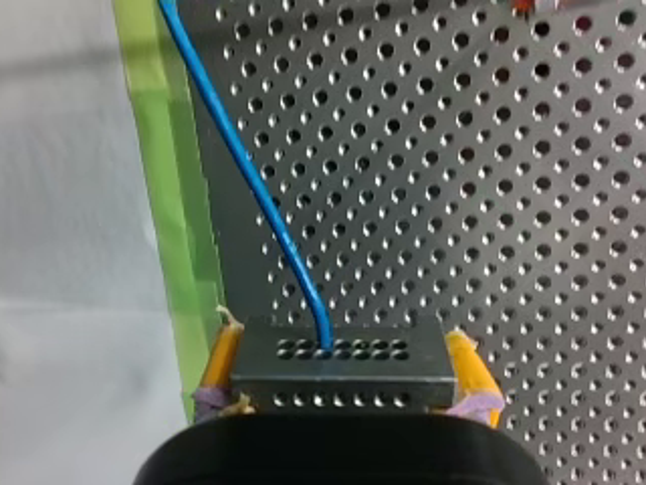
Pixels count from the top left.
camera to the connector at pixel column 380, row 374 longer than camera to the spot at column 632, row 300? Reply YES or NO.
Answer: NO
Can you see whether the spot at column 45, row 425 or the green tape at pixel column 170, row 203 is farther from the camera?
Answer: spot at column 45, row 425
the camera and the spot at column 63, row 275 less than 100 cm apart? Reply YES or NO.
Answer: YES
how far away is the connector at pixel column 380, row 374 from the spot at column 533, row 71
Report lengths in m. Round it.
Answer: 0.26
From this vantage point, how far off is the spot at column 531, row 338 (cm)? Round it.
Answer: 38
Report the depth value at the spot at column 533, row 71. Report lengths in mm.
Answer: 321
